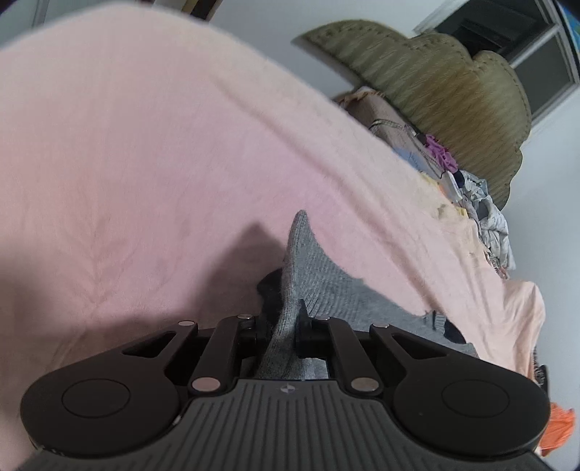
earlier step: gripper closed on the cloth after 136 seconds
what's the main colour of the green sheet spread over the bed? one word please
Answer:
pink
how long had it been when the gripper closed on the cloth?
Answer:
136 seconds
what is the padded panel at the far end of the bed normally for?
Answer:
leaning back against in bed
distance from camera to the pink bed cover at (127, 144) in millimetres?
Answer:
170
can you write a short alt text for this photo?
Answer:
a black gripper holds up a bunched piece of grey fabric over a bed.
